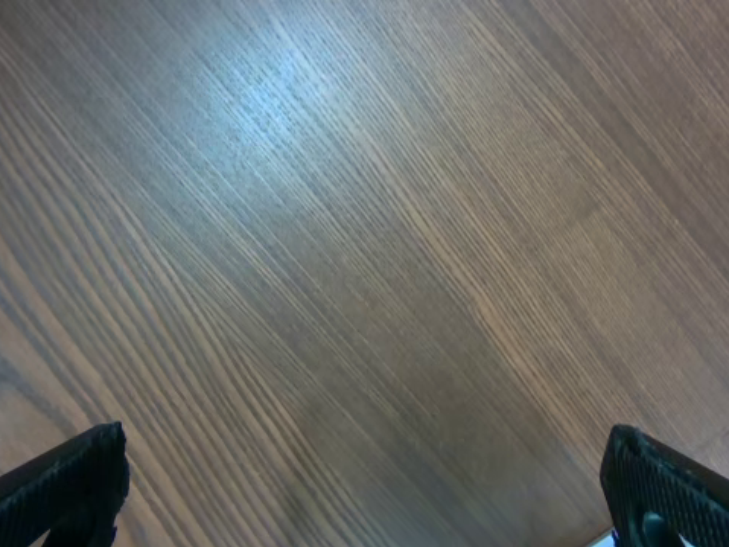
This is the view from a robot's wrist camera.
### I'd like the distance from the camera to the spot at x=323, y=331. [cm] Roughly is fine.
Approximately 29 cm

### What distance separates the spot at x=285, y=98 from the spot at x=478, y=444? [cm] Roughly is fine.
Approximately 23 cm

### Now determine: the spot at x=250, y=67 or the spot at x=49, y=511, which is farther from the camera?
The spot at x=250, y=67

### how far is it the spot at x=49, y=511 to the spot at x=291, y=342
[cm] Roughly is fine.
Approximately 21 cm

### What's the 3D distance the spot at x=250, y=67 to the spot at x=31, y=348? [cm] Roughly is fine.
Approximately 20 cm

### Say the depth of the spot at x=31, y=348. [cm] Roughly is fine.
Approximately 28 cm

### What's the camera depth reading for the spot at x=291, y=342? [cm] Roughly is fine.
Approximately 29 cm

